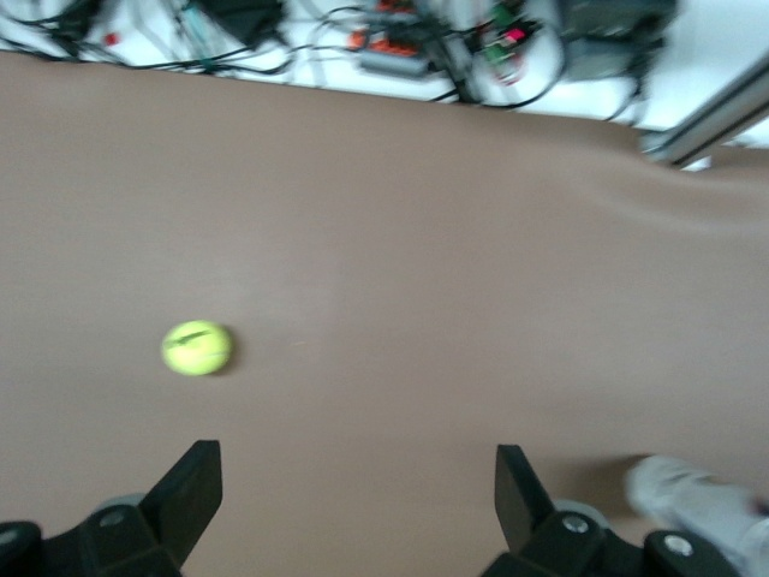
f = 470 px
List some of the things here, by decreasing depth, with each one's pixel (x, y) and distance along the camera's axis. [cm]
- gray electronic device: [388, 47]; 60.3 cm
- yellow tennis ball: [197, 348]; 56.4 cm
- white plastic bottle: [674, 493]; 48.8 cm
- metal bar: [744, 102]; 44.0 cm

